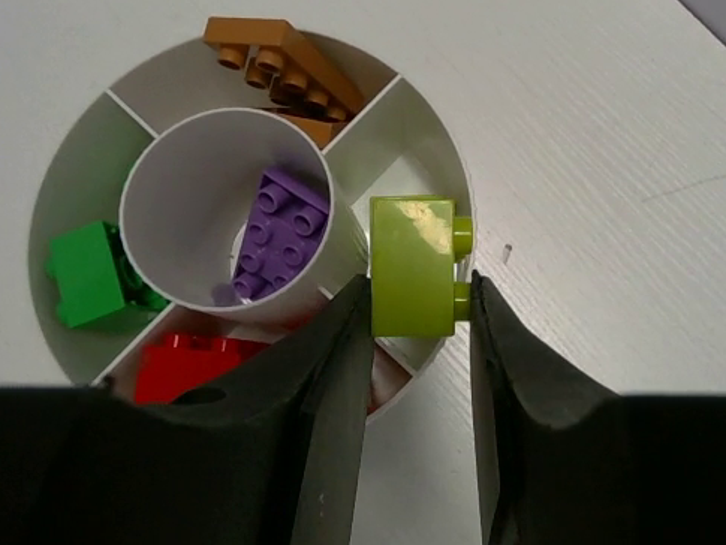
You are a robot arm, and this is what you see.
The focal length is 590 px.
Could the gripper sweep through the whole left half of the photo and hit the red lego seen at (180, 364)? yes
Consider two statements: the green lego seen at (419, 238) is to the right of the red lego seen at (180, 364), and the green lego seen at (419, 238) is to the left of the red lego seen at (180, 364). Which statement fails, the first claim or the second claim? the second claim
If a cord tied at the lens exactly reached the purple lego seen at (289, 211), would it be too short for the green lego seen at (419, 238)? no
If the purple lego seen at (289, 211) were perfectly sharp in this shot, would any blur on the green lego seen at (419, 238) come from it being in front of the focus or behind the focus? in front of the focus
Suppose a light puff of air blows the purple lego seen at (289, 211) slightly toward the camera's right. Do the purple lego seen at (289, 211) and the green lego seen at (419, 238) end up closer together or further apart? closer together
